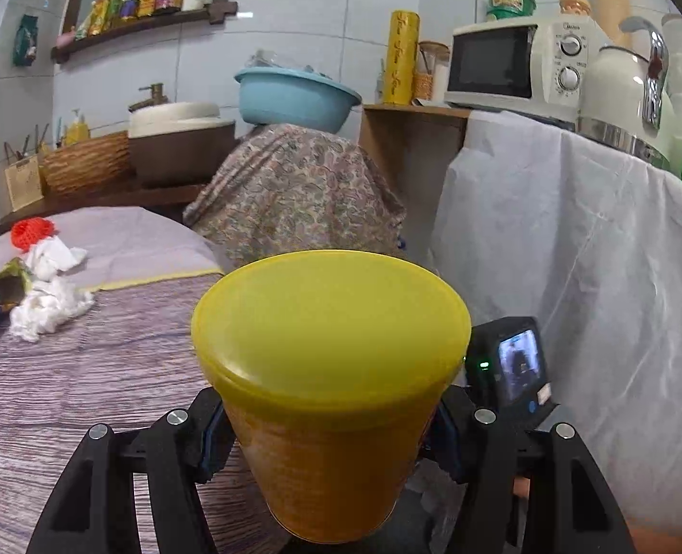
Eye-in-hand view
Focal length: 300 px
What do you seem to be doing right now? Gripping a yellow-topped tub
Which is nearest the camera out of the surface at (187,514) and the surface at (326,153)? The surface at (187,514)
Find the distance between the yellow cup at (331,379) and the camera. 2.3 inches
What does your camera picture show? It shows a gripper at a yellow-topped tub in a cluttered kitchen with a microwave, a kettle and a blue basin.
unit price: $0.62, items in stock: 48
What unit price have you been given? $0.62
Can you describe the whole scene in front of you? A black gripper is around an orange-yellow tub with a yellow top, in what looks like a kitchen with white tiled walls. On the left is a surface with a striped cloth, a small red item and crumpled white tissues, and behind it are a blue basin and something draped in a patterned cloth. On the right, a white microwave and a kettle sit above a hanging pale sheet.
